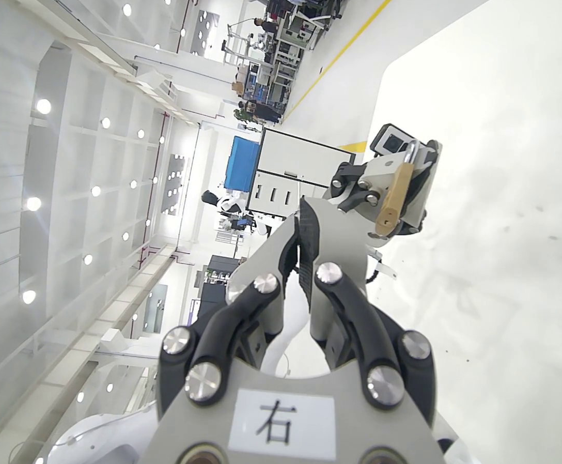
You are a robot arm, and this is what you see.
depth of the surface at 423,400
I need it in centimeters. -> I'd say 6.3 centimeters.
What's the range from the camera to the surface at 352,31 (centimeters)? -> Depth: 301.1 centimeters.
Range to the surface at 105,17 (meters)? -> Around 3.568 meters.
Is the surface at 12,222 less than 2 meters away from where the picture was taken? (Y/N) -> N.
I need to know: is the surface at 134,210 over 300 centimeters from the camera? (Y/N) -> Y.
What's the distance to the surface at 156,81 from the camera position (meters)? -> Somewhere near 4.750 meters.
